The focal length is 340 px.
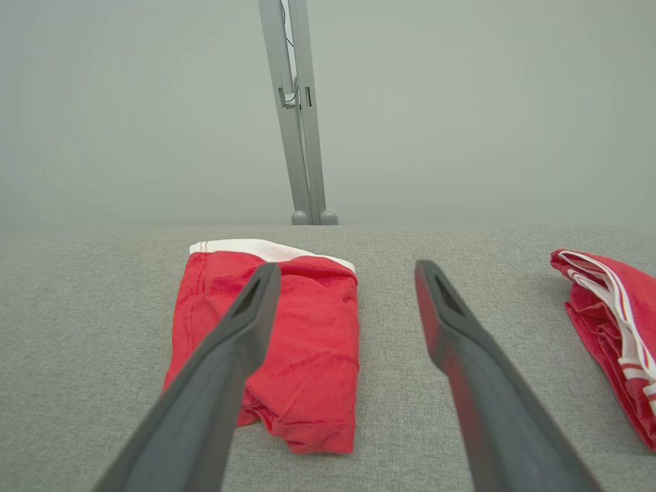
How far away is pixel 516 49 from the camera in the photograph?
547mm

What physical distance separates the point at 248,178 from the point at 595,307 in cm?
66.4

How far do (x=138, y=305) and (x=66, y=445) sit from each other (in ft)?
0.453

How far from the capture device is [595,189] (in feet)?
2.121

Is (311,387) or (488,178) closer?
(311,387)

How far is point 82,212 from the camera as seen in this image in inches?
34.94

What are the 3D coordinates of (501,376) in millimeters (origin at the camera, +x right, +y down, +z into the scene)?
(35, 26, 67)

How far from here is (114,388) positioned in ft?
0.868

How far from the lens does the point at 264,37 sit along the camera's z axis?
600mm

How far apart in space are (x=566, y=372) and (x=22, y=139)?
3.678 feet

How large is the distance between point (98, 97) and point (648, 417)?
0.950 meters

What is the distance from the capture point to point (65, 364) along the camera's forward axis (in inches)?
11.34

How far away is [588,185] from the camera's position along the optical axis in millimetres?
644

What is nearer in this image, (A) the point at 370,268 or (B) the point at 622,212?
(A) the point at 370,268

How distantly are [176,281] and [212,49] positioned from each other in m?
0.480

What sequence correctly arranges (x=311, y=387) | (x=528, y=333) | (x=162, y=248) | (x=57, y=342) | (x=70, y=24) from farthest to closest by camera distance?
(x=70, y=24) > (x=162, y=248) > (x=57, y=342) > (x=528, y=333) > (x=311, y=387)

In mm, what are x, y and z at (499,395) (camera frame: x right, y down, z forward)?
(33, 29, 64)

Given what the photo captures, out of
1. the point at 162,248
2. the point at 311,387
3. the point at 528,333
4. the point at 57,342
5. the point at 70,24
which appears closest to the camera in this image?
the point at 311,387

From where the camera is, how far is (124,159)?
2.562ft

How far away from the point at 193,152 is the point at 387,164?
1.393 feet

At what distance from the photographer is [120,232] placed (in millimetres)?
502

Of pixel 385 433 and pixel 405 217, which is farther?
pixel 405 217

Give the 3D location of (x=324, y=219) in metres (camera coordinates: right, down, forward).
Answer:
(-0.007, -0.061, 0.784)
